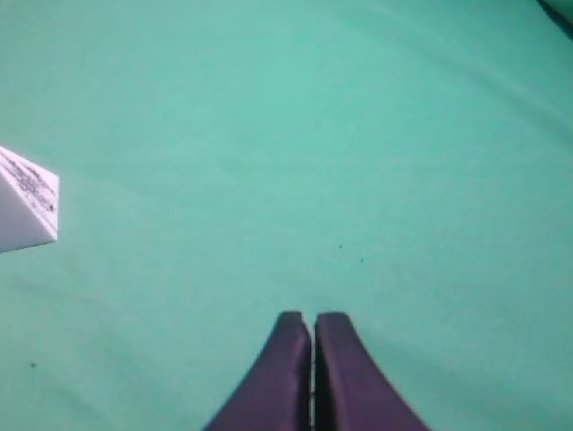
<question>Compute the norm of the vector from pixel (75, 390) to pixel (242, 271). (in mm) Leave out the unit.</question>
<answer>95</answer>
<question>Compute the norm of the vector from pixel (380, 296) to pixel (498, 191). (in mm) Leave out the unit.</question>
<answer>113</answer>
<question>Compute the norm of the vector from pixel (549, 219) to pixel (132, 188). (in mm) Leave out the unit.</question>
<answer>243</answer>
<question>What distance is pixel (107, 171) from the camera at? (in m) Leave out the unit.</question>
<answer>0.387</answer>
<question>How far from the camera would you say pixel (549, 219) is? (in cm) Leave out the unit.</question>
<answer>35.3</answer>
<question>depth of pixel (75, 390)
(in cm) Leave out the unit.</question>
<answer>28.0</answer>
